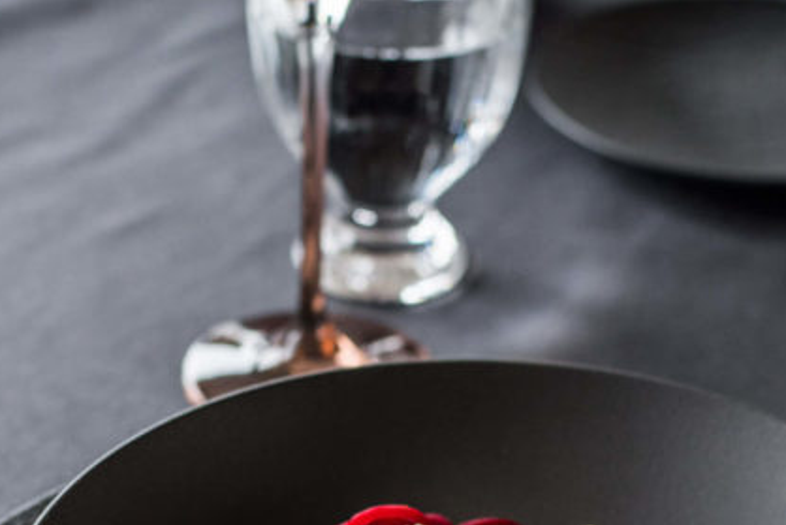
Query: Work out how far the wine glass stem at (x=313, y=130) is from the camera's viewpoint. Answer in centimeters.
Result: 75.3 centimeters.
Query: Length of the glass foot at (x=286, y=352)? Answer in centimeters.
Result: 6.5 centimeters.
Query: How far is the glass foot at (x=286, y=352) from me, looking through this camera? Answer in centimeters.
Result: 77.9 centimeters.
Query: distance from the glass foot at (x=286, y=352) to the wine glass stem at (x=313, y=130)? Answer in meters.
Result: 0.063 meters.
